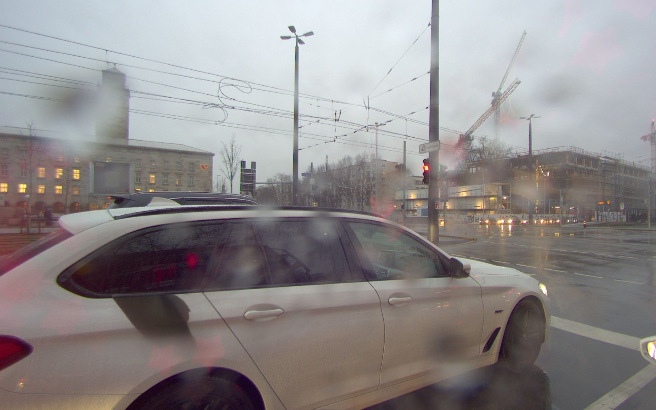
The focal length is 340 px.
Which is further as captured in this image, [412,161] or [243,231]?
[412,161]

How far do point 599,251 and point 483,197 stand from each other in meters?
68.1

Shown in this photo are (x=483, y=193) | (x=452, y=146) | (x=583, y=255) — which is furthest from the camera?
(x=483, y=193)

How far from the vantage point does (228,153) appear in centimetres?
2266

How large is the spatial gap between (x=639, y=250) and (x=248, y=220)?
49.8 feet

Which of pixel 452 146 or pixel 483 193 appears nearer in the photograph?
pixel 452 146

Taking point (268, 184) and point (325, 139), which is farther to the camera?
point (325, 139)

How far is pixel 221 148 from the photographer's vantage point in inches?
873

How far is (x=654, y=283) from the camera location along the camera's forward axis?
6.87m

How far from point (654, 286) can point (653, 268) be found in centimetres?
279

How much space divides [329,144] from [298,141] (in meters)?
2.11

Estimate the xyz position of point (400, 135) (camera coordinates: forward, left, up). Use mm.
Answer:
(14923, -3128, 3082)

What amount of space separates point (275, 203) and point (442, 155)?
13.2m

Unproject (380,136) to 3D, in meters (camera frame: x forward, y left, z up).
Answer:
(15.10, -2.22, 3.08)

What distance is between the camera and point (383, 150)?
15.2 m

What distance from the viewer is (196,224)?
1956 mm

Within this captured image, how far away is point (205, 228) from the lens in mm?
1939

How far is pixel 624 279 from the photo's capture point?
24.0 feet

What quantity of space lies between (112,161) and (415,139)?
4670 cm

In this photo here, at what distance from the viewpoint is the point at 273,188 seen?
2.26 m

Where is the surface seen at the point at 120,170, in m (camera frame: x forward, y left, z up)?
(47.23, 29.43, 4.95)

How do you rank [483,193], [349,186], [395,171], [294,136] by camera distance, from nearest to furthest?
[395,171], [294,136], [349,186], [483,193]

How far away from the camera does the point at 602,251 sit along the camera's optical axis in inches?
457
